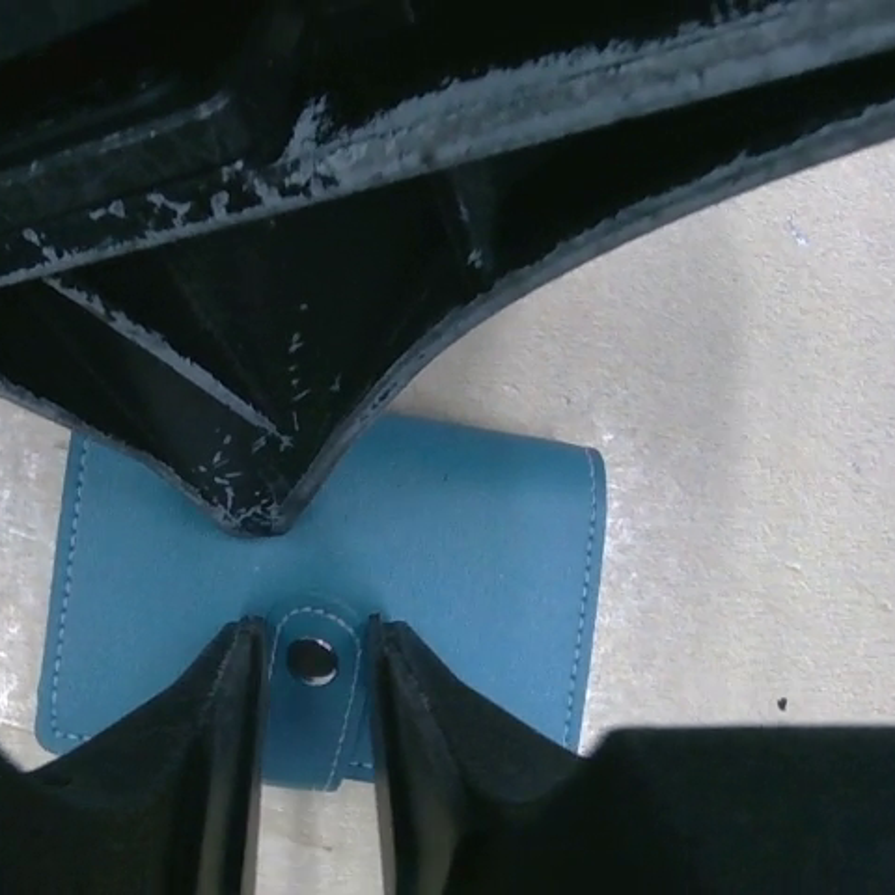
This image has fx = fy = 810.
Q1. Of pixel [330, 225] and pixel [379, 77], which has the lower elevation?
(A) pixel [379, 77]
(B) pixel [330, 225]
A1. B

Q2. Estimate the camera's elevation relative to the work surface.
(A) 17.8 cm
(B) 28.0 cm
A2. A

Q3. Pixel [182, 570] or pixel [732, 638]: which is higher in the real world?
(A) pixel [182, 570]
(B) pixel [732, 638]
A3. A

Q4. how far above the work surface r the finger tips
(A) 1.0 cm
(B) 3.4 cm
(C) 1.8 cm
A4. B

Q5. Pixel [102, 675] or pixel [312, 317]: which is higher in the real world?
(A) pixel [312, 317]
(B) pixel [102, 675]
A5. A

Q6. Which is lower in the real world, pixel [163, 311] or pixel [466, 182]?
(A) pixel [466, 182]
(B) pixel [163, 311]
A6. B

